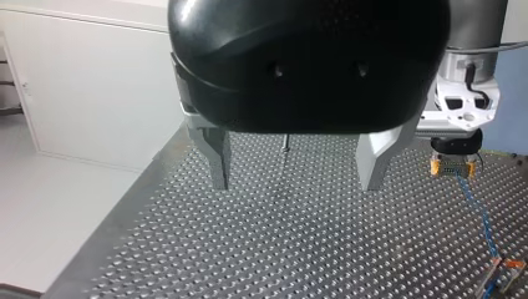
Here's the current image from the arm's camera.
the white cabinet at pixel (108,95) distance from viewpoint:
163.1 cm
